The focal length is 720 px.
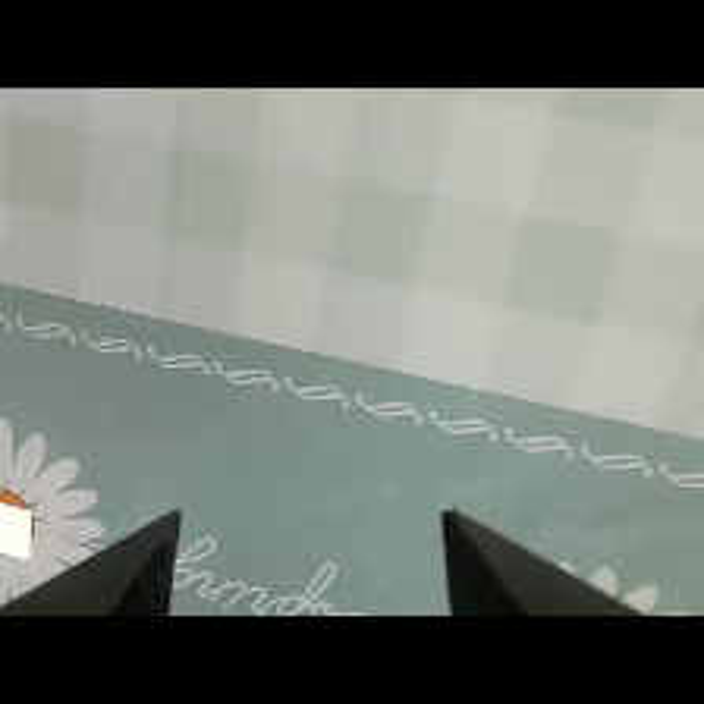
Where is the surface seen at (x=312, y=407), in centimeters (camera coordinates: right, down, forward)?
(0.3, 0.8, 35.6)

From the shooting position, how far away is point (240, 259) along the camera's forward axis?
34.0cm

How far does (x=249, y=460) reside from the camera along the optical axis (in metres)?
0.370

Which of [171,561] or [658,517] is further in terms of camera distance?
[658,517]

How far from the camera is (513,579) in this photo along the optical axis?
150mm

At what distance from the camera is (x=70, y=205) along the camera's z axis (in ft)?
1.130

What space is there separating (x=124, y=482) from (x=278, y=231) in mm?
157

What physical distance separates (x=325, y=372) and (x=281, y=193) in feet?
0.284

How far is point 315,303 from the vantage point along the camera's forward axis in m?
0.341

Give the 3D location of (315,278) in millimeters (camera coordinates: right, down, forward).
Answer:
(5, -53, 337)

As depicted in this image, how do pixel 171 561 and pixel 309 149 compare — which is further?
pixel 309 149

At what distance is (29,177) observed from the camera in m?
0.344

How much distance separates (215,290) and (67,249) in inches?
2.97

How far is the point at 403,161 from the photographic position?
0.314 metres

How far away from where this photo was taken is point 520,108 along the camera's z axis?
11.81 inches

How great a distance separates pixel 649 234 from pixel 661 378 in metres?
0.066

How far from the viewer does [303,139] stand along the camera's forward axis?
318 millimetres

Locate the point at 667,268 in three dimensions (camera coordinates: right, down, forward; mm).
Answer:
(155, -53, 310)

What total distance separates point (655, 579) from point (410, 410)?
148 mm

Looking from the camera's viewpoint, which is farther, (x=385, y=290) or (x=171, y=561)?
(x=385, y=290)

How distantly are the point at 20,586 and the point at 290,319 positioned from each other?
22.9 cm
